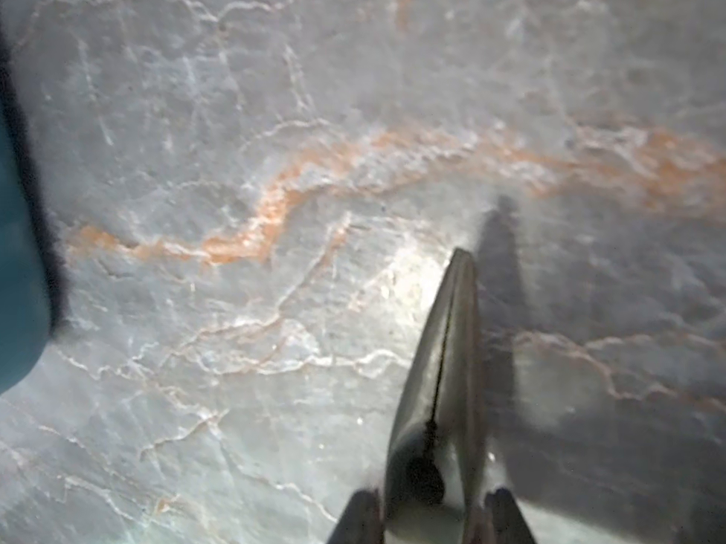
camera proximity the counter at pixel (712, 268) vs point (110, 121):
the counter at pixel (712, 268)
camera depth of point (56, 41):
0.119 metres
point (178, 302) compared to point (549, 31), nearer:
point (549, 31)
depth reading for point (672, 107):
0.061 metres
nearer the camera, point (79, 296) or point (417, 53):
point (417, 53)
